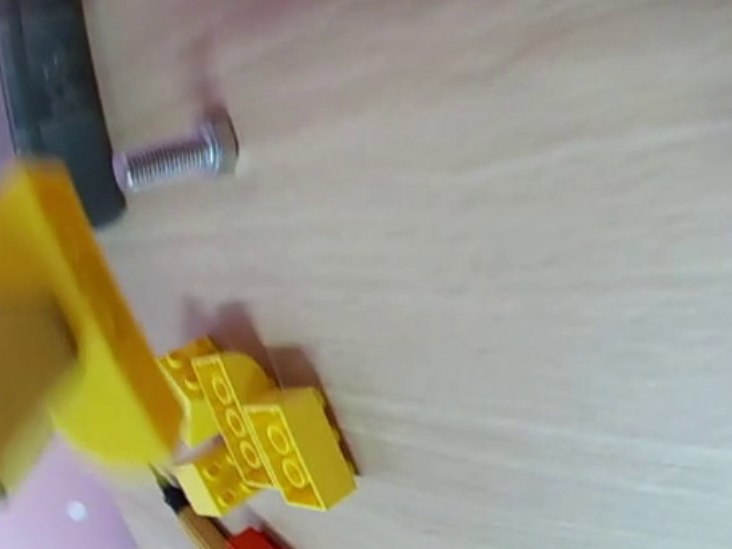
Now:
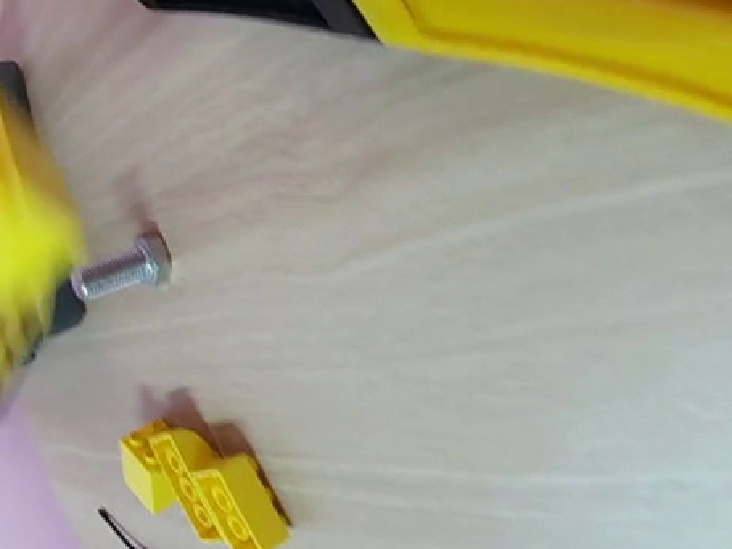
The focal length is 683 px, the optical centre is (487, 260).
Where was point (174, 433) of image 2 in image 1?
[224, 356]
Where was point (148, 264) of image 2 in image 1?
[211, 153]
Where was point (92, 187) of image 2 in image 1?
[147, 62]
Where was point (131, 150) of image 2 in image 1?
[200, 17]
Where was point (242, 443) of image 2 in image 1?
[308, 374]
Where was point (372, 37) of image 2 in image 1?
out of view
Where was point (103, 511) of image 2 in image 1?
hidden
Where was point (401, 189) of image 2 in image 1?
[580, 72]
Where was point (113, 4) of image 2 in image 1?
out of view
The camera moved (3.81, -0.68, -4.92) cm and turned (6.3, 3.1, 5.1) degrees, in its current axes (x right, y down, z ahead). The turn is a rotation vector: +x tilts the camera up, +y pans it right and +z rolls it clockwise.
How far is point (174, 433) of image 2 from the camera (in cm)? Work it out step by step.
Match in image 1: (224, 356)
Lens distortion: too large to triangulate
Depth: about 30.9 cm
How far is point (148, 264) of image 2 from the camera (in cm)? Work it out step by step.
Match in image 1: (211, 153)
Lens distortion: too large to triangulate
Depth: about 29.4 cm
